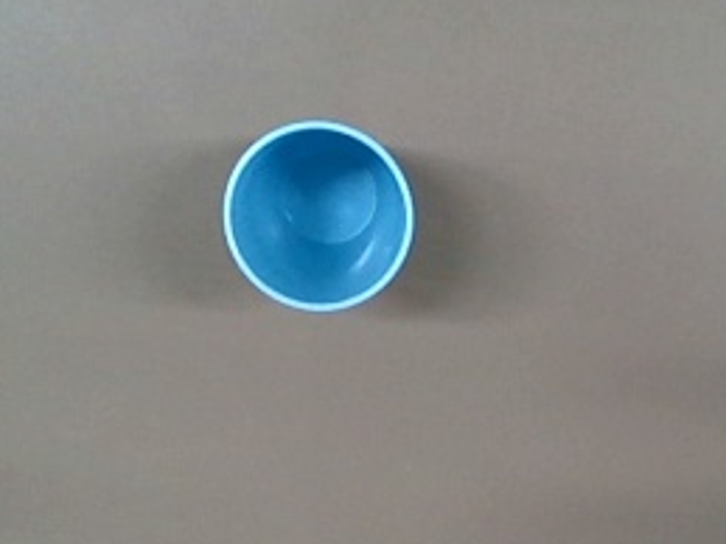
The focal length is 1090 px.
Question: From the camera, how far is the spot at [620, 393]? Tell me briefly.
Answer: The spot at [620, 393] has a depth from the camera of 566 millimeters.

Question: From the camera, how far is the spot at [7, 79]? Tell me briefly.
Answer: The spot at [7, 79] has a depth from the camera of 558 millimeters.

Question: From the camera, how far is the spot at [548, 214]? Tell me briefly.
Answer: The spot at [548, 214] has a depth from the camera of 553 millimeters.

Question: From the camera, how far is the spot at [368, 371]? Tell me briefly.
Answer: The spot at [368, 371] has a depth from the camera of 571 millimeters.

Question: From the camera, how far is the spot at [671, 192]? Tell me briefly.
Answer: The spot at [671, 192] has a depth from the camera of 548 millimeters.

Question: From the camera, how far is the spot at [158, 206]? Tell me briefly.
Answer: The spot at [158, 206] has a depth from the camera of 564 millimeters.

